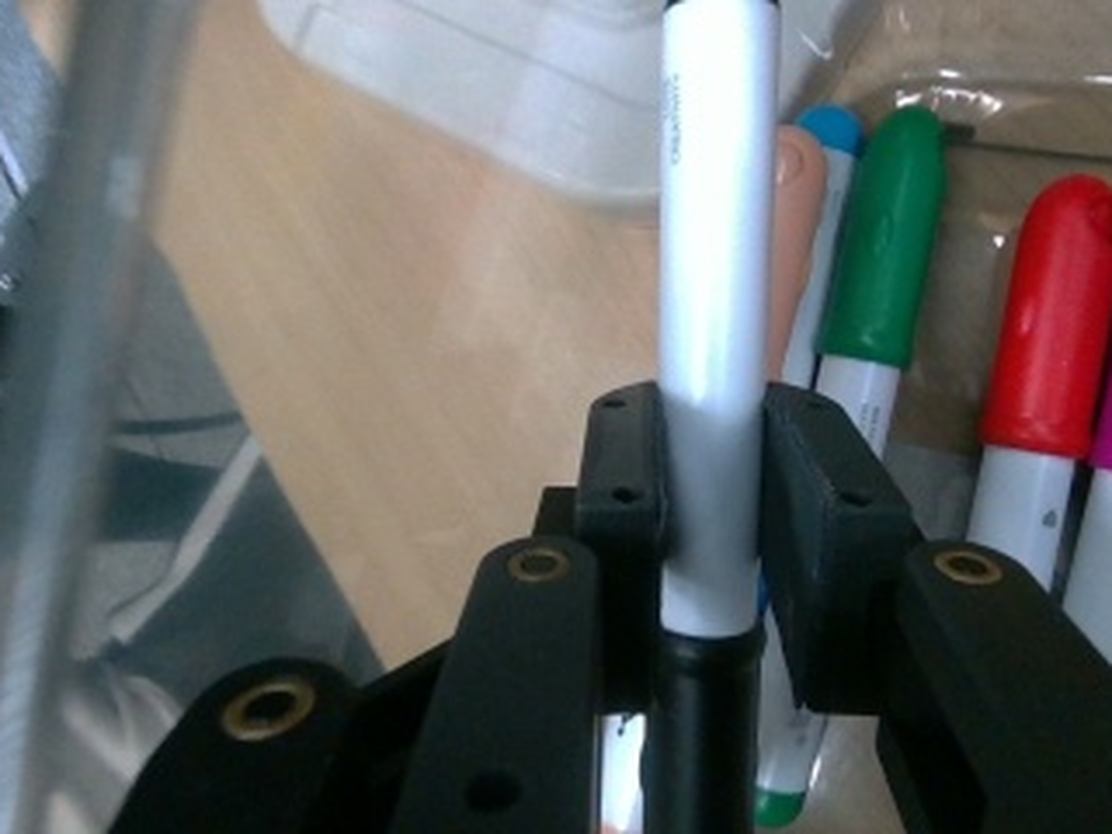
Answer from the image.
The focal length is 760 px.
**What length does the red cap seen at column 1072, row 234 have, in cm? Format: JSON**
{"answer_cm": 4.7}

